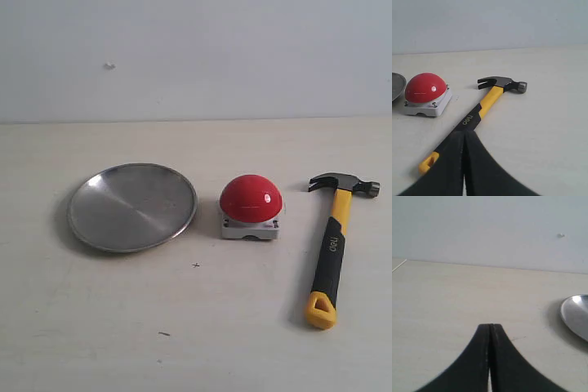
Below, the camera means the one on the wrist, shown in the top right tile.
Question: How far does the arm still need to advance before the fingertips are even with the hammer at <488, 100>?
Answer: Something like 11.1 inches.

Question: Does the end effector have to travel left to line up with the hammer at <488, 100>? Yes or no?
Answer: No

